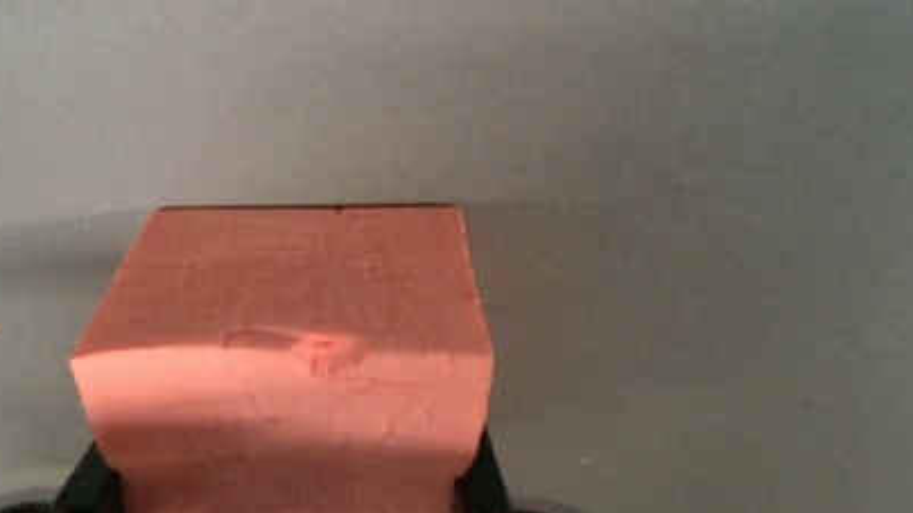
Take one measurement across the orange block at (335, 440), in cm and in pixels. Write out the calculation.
True span ≈ 5.6 cm
Edge pixels: (99, 444), (478, 439)
Apparent span = sqrt((478 - 99)^2 + (444 - 439)^2) = 379 px
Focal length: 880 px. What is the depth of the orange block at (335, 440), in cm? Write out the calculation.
Depth = focal length * true span / apparent span = 880 * 5.6 / 379 = 13.0 cm
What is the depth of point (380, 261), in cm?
15.2
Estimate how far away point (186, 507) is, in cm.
13.1
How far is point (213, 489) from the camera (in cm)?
13.0
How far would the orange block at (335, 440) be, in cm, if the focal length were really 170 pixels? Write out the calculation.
Depth = focal length * true span / apparent span = 170 * 5.6 / 379 = 2.5 cm
